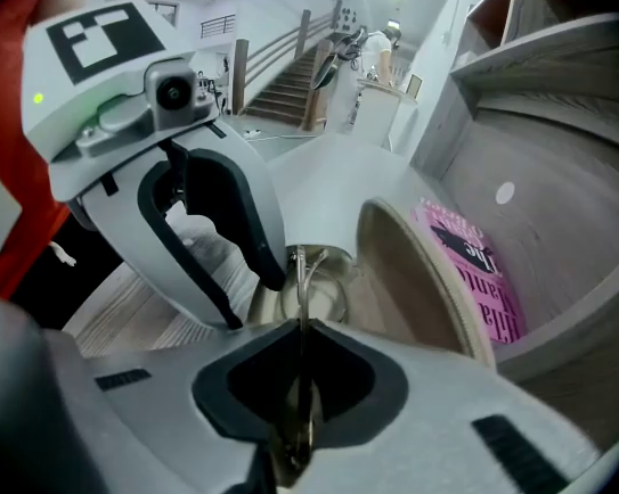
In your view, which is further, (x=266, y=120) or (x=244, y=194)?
(x=266, y=120)

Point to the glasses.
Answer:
[299,277]

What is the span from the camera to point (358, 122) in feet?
3.86

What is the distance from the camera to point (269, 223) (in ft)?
0.32

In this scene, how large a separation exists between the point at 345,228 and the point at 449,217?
0.19 meters

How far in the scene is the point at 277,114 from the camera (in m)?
2.37

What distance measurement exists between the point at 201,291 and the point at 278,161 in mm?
350

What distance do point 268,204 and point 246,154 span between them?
0.117 feet

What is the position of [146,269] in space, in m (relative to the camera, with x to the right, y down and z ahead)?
(-0.070, 0.011, 0.057)

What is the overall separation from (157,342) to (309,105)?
3083 mm

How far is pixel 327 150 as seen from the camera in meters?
0.44

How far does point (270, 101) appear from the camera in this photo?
94.07 inches

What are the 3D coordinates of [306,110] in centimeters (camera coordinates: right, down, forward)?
(-4.3, -215.0, 225.9)

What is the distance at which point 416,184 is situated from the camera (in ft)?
1.34

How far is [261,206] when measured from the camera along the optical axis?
3.78 inches

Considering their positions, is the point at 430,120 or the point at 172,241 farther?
the point at 430,120

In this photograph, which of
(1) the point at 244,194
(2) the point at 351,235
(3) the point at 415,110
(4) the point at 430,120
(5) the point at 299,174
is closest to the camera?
(1) the point at 244,194

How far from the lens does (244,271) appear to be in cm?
17.3
